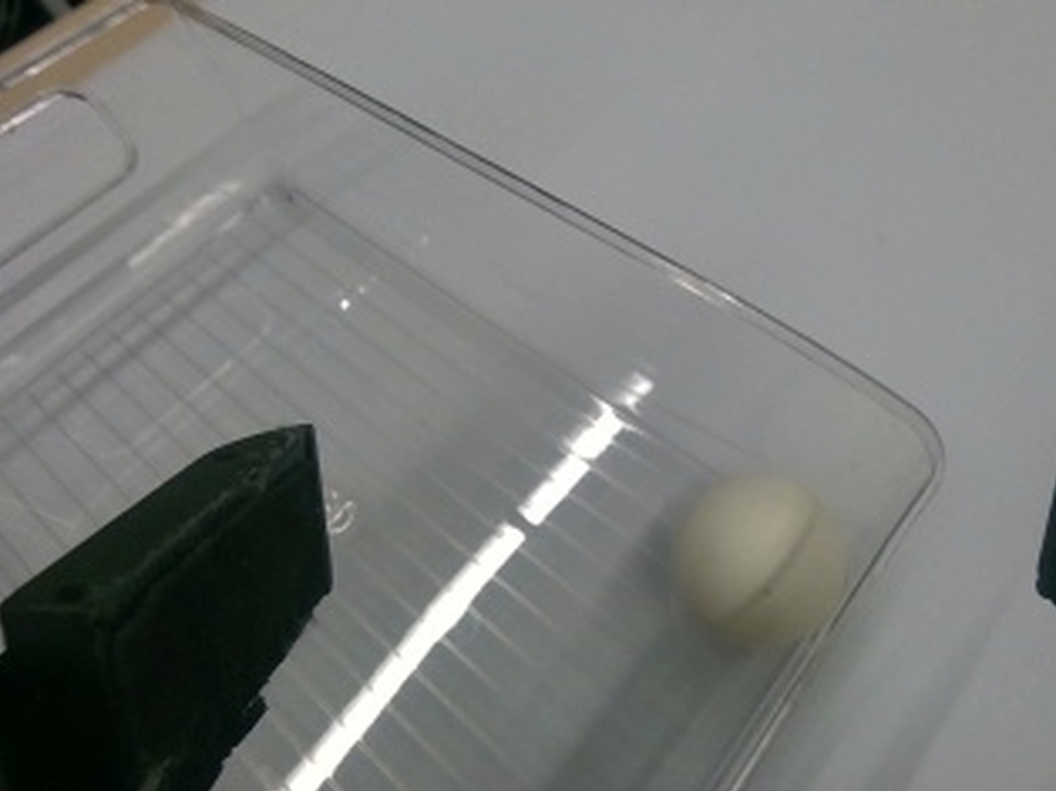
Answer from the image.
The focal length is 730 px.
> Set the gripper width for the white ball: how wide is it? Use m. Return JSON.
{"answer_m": 0.038}
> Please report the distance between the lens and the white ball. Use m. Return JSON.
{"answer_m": 0.161}
